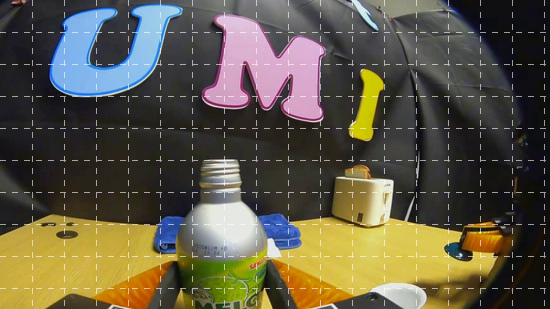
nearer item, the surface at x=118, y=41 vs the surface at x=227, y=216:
the surface at x=227, y=216
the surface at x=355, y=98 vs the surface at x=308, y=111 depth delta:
103 mm
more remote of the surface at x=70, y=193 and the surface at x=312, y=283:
the surface at x=70, y=193
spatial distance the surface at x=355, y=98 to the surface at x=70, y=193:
929 mm
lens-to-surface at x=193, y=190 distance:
457 mm
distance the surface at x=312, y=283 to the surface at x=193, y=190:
421 mm
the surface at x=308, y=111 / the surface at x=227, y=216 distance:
505 mm
